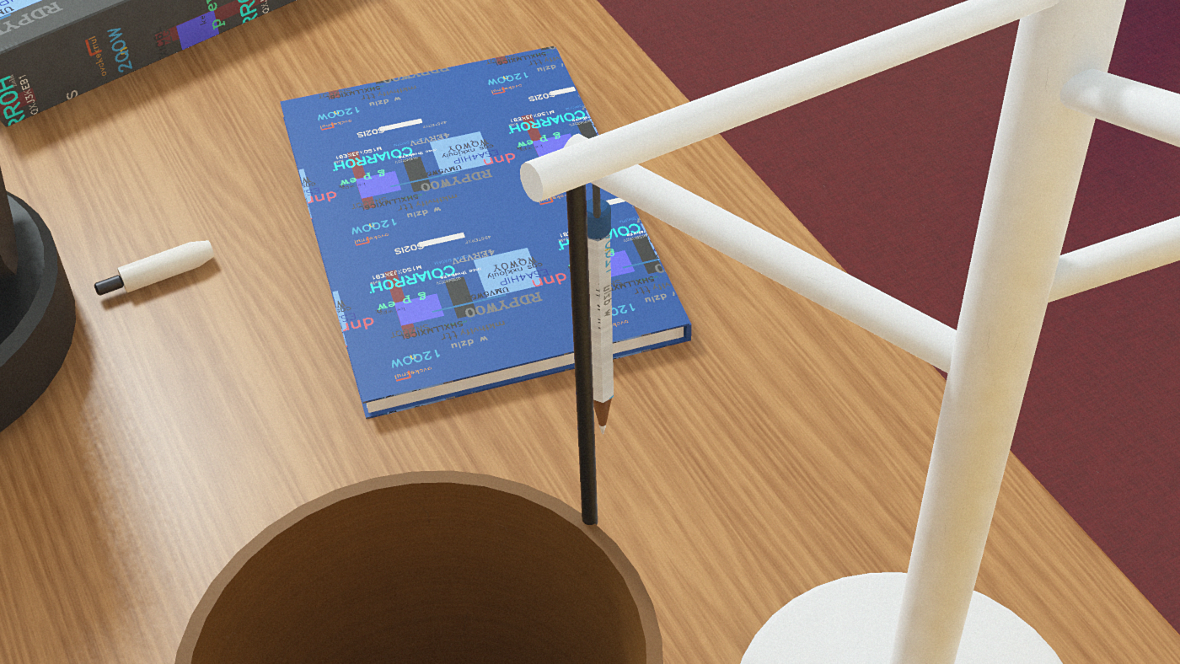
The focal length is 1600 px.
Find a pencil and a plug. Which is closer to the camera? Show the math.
Pencil: pixel (601, 308), depth ~ 46.0 cm
Plug: pixel (158, 267), depth ~ 64.5 cm
Compare the depths: 46.0 < 64.5
Closer: pencil
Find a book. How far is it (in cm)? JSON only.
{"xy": [461, 231], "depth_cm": 65.4}
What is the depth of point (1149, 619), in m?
0.529
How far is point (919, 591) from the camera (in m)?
0.434
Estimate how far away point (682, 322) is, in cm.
61.5
